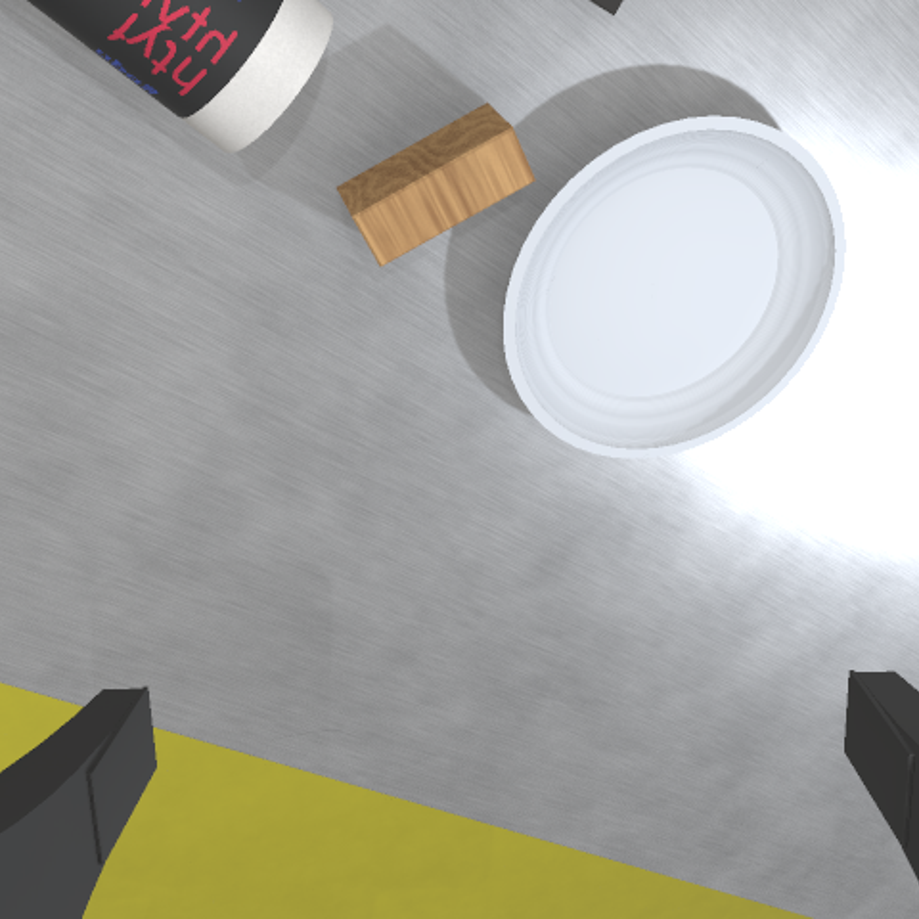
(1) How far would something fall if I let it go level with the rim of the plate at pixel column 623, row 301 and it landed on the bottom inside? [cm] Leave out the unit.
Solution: 1.2
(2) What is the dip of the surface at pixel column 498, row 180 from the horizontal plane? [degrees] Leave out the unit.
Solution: 0
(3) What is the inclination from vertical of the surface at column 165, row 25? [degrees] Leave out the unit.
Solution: 80
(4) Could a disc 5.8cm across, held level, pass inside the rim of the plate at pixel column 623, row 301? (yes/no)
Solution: yes
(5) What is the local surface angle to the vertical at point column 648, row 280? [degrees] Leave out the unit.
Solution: 90
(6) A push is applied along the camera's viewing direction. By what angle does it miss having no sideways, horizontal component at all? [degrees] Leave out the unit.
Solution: 37
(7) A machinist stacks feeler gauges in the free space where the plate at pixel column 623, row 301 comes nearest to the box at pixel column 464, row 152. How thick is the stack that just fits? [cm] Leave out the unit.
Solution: 1.5
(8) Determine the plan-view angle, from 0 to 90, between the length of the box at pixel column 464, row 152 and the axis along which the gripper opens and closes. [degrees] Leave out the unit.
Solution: 23
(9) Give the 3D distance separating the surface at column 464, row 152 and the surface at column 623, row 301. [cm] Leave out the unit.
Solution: 9.7
